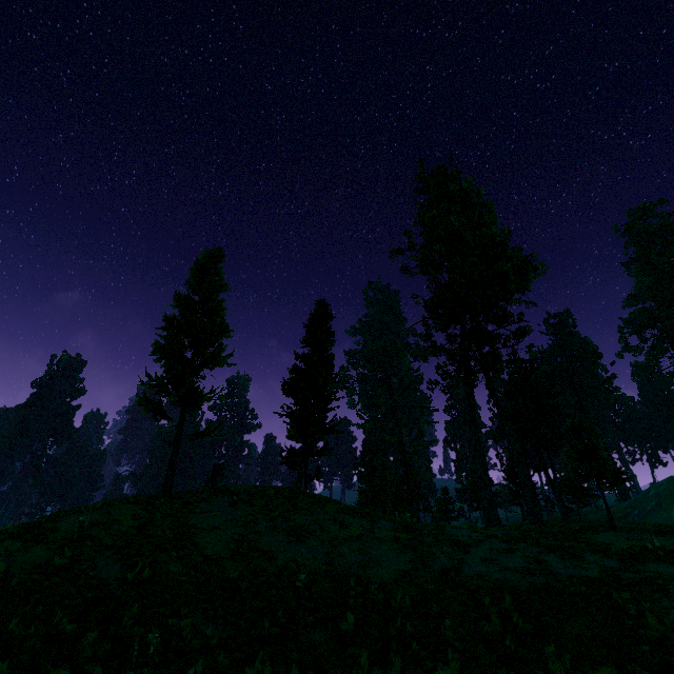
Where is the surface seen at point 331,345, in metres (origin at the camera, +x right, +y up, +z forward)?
(-0.50, -0.78, 29.36)

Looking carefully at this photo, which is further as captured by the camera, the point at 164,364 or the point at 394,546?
the point at 164,364

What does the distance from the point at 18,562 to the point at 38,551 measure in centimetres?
69

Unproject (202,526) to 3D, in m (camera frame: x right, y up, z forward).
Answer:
(-5.56, -7.82, 13.95)

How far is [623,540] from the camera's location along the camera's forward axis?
16016mm

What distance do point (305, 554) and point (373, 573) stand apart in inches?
110

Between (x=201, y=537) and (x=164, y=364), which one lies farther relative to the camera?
(x=164, y=364)

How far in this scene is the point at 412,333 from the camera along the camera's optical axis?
75.9 meters

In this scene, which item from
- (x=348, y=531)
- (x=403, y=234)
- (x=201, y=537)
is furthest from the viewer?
(x=403, y=234)

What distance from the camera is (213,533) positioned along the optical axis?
13.7 meters

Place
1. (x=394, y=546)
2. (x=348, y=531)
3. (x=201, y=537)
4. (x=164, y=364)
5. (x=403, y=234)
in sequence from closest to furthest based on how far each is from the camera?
(x=201, y=537) < (x=394, y=546) < (x=348, y=531) < (x=164, y=364) < (x=403, y=234)

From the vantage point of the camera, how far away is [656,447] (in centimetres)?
7112

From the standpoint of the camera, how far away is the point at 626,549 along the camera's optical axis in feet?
47.0

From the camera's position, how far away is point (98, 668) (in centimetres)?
541

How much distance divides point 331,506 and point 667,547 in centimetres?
1522

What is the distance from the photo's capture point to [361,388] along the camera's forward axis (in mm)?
73625

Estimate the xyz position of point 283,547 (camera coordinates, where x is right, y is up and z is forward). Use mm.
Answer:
(-2192, -8660, 13891)

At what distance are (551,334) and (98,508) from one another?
2971 inches

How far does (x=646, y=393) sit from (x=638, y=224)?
38.2 meters

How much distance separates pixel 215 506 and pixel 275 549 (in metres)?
3.88

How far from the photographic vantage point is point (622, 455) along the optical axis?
73938 mm

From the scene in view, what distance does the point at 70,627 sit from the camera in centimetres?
689
